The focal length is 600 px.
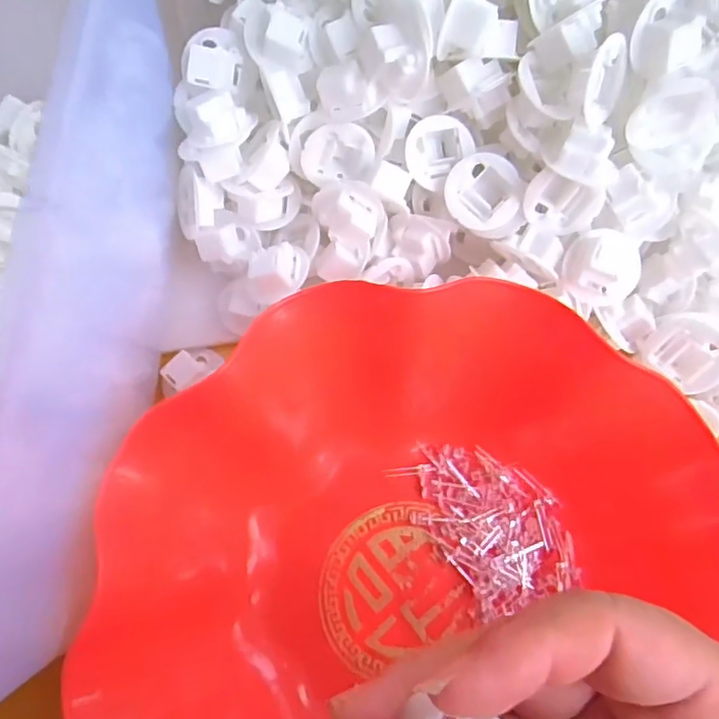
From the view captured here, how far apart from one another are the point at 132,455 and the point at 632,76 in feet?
0.799

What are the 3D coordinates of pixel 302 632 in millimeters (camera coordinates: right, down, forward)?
(-23, 112, 247)

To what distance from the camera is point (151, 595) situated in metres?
0.211

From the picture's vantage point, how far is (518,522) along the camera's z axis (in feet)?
0.863

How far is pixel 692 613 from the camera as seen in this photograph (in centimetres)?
22.4

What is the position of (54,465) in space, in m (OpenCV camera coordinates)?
(-0.101, 0.035, 0.199)

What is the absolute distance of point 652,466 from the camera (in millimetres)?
231

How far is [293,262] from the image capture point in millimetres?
278

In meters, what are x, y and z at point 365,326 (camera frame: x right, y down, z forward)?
(0.002, -0.012, 0.227)

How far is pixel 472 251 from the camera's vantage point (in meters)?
0.299

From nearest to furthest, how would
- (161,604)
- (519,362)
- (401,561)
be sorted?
(161,604) < (519,362) < (401,561)

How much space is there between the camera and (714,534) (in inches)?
8.45

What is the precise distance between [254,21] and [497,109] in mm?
114

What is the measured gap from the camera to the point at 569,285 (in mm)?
270

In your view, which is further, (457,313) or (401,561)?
(401,561)

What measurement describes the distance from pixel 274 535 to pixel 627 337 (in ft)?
0.590

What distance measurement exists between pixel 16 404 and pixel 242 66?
0.594ft

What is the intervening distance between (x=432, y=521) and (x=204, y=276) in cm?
16.0

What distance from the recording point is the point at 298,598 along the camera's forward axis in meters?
0.249

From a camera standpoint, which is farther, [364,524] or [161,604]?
[364,524]

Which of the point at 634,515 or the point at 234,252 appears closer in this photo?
the point at 634,515

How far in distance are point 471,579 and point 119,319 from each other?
18.3 centimetres

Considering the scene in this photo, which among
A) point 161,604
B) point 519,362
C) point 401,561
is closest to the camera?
point 161,604
